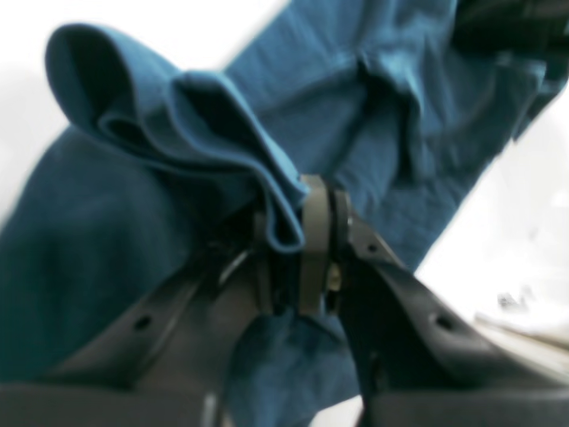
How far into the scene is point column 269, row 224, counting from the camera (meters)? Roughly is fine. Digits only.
0.09
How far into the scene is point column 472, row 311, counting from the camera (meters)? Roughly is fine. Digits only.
0.23
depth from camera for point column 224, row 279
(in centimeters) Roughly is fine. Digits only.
8
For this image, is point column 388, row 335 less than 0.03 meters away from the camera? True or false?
false
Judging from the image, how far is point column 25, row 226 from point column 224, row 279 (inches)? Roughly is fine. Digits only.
4
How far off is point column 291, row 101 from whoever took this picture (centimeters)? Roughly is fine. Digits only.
16
